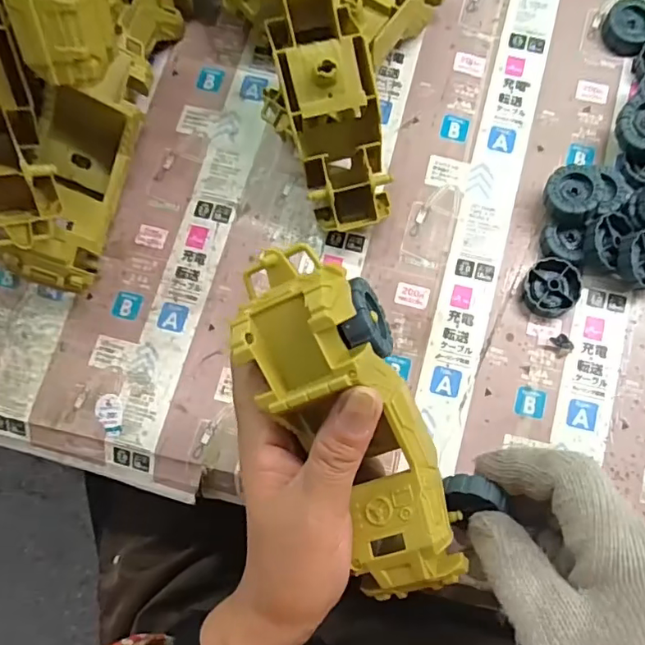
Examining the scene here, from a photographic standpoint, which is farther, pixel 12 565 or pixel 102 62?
pixel 12 565

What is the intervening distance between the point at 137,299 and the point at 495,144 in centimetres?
28.8

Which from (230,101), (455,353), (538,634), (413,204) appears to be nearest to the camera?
(538,634)

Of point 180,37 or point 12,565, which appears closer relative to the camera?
point 180,37

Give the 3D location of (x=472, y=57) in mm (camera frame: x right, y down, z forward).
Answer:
(118, -198, 430)

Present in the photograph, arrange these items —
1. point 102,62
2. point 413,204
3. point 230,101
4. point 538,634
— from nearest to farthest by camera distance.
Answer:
point 538,634, point 102,62, point 413,204, point 230,101

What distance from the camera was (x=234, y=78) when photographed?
45.7 cm

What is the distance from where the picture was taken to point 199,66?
46.7cm

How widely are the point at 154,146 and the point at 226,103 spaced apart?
0.064 meters

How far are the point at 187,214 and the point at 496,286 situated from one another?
0.766 ft

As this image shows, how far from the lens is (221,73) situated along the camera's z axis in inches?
18.18

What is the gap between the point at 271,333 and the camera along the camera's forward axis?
231 millimetres

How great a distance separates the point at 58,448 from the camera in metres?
0.390

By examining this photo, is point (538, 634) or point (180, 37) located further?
point (180, 37)

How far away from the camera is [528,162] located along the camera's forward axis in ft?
1.308

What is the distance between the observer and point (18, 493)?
1.142 meters

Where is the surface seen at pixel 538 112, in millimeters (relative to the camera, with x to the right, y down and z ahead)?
(167, -155, 412)

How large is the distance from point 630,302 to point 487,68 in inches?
8.28

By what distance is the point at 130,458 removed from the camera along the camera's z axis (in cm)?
37.4

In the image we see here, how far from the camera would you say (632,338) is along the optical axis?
34.7 cm

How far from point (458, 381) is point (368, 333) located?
14.6cm

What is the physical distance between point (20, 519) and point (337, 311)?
1.189m

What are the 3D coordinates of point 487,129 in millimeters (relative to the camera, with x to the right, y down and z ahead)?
(127, -141, 411)
